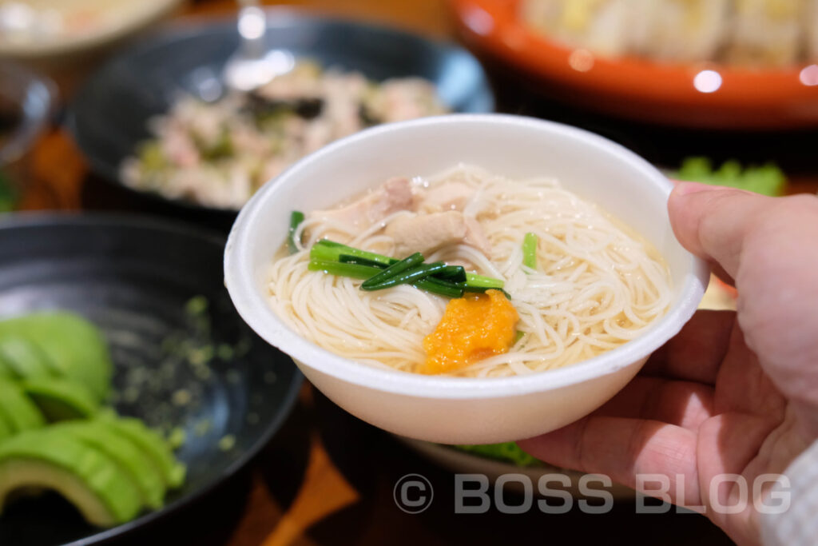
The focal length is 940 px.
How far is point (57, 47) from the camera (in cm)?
50.7
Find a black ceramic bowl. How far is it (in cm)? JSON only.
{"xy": [208, 56], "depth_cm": 54.0}
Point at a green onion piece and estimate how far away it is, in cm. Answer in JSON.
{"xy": [443, 273], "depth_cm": 25.3}
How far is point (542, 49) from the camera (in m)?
0.447
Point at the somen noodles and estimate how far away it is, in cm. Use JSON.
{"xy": [484, 241], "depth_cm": 26.9}
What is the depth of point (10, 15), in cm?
59.0
